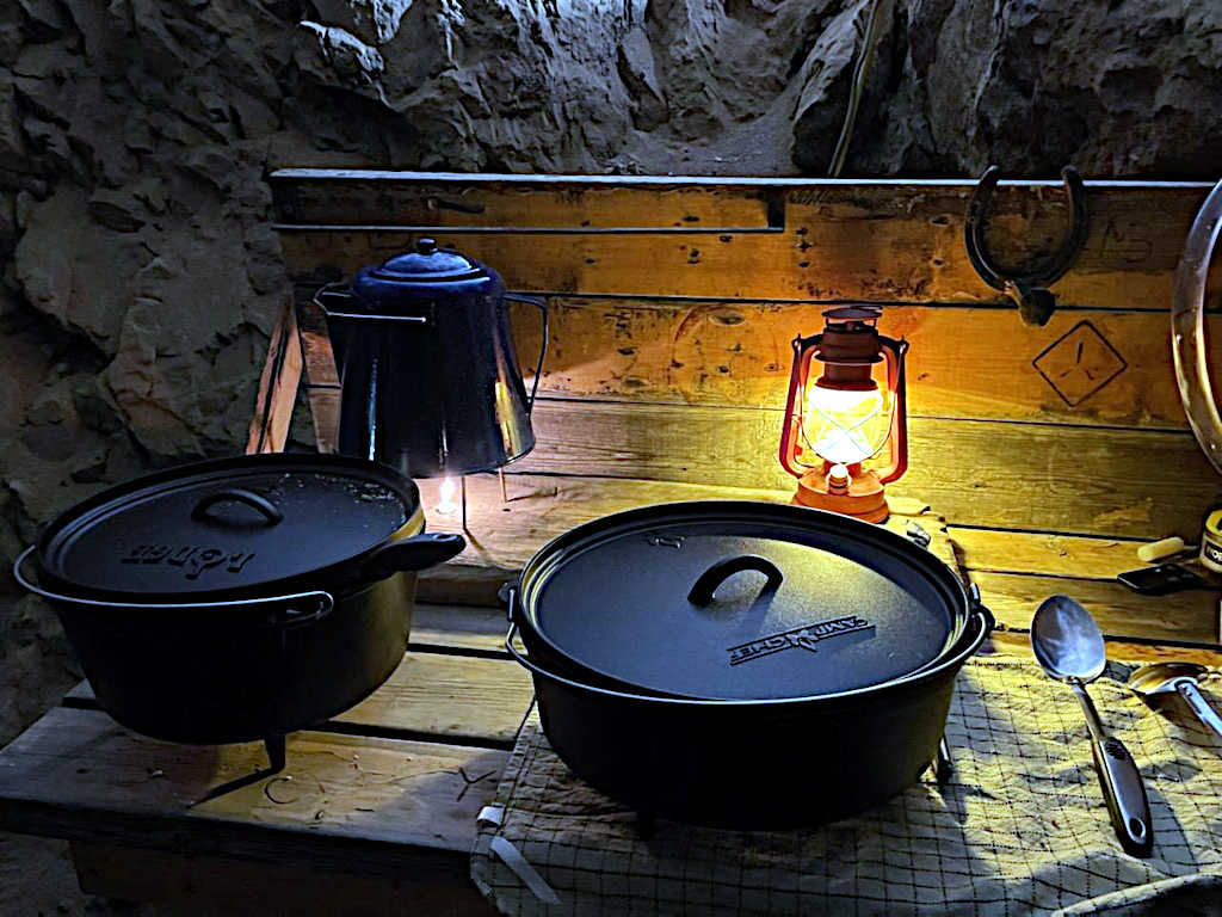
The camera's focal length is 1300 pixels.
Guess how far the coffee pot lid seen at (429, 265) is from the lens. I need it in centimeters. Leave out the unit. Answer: 139
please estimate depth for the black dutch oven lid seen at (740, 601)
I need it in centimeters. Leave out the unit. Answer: 105
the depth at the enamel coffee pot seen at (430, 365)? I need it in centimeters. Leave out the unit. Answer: 138
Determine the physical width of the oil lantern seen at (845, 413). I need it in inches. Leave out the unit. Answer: 5
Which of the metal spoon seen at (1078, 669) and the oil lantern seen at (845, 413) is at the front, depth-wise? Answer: metal spoon
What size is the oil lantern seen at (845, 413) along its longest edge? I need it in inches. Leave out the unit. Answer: 9
